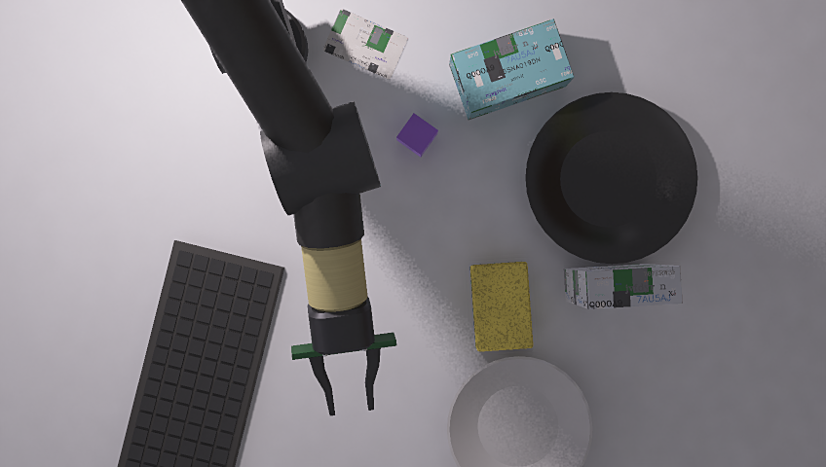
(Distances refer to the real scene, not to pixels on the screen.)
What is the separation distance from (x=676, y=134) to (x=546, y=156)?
0.15m

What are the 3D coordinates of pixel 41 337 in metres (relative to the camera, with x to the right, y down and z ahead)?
(-0.431, 0.120, 1.255)

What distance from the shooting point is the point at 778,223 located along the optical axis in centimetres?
125.1

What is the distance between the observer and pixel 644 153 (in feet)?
4.10

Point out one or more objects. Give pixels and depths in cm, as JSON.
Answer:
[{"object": "cube", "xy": [417, 134], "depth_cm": 122.1}, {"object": "plate", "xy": [611, 177], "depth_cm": 124.9}]

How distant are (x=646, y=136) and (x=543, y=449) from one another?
1.247 feet

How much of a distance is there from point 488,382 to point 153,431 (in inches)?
15.26

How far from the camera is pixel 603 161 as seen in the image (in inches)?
49.18

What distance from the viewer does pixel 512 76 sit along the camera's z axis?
118.5 cm

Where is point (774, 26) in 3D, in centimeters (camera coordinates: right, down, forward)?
(42.0, -24.0, 125.4)

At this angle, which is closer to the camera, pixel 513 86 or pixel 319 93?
pixel 319 93

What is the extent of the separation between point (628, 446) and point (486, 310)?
0.759ft

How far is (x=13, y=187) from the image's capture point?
1.26 m

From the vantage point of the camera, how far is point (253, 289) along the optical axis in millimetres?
1240

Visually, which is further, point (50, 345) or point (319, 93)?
point (50, 345)

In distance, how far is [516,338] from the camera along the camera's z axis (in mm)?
1218

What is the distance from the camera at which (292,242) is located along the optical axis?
1.25 meters
